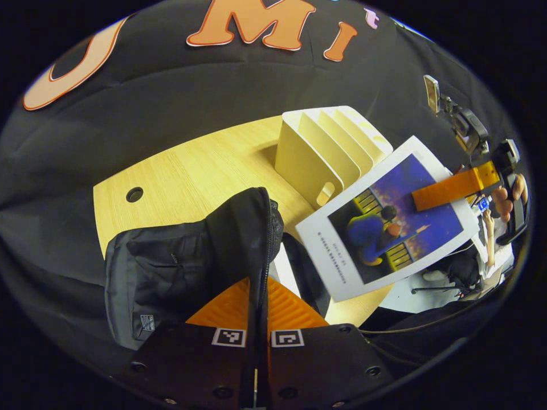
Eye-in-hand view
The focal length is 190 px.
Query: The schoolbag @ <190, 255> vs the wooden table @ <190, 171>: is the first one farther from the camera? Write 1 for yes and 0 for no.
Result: 0
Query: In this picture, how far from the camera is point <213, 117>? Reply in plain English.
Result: Point <213, 117> appears at a camera distance of 53.9 cm.
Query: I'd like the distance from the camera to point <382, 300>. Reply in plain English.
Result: Seen from the camera, point <382, 300> lies at a depth of 36.2 cm.
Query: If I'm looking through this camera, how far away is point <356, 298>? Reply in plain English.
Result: Along the camera's viewing axis, point <356, 298> is 36.2 cm out.
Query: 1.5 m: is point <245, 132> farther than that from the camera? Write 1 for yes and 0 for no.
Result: 0
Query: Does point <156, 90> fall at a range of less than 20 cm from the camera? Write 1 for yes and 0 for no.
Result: 0
